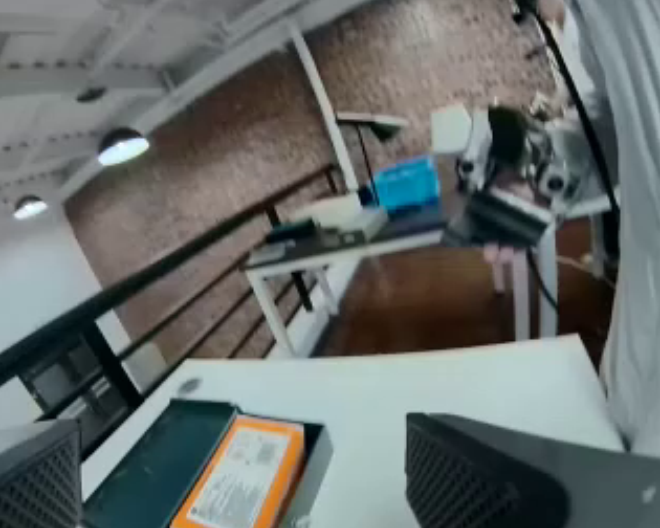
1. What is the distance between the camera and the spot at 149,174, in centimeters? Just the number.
430.8
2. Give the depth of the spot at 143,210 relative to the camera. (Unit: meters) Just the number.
4.648
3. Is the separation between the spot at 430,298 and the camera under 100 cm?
no
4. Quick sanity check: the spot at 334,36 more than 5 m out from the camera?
no
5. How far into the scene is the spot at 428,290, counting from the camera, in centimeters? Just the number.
243.7
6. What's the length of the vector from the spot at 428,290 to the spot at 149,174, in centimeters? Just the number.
428.2
